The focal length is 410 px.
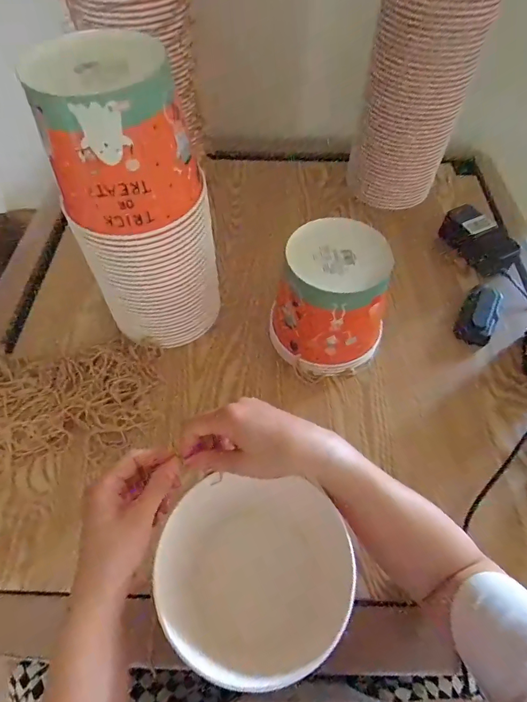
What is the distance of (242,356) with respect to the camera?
0.603 m

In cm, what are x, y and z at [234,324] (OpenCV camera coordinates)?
(-4.6, -4.3, 64.4)

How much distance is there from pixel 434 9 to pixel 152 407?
71.8 centimetres

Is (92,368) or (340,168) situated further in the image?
(340,168)

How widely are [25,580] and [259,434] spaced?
0.329 m

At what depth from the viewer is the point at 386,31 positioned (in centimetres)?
67.4

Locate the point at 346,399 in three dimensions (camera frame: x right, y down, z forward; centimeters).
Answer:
(11.4, 6.6, 56.2)

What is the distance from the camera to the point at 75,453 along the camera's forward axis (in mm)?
509

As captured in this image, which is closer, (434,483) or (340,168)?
(434,483)

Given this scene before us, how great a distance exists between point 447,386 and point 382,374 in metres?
0.090

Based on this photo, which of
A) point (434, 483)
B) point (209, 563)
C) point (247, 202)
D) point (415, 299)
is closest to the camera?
point (209, 563)

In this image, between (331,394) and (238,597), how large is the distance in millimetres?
269

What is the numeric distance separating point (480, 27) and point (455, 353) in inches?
18.53

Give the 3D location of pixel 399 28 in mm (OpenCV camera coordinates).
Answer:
(218, -517, 655)

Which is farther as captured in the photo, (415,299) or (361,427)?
(415,299)

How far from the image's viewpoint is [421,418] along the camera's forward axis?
55.0cm

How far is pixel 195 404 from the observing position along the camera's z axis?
556mm

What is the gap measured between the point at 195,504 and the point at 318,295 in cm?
27.7

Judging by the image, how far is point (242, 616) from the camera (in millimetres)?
434

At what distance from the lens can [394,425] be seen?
54.4 centimetres

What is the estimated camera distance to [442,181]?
2.745ft

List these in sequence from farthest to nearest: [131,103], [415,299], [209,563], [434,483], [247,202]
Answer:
[247,202] → [415,299] → [434,483] → [209,563] → [131,103]

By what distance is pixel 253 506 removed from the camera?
1.542 ft
